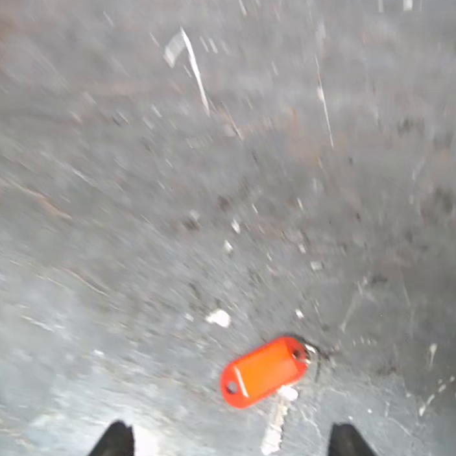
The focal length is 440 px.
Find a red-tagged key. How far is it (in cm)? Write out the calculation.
Position in the image: (261, 372)
Edge pixels: (222, 393), (306, 350)
Apparent size = sqrt((306 - 222)^2 + (393 - 350)^2) = 94 px
Real size: about 5.0 cm
Depth = focal length * real size / apparent size = 440 * 5.0 / 94 = 23.4 cm
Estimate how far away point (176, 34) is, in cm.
32.9
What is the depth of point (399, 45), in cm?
26.8
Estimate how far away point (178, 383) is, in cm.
24.3
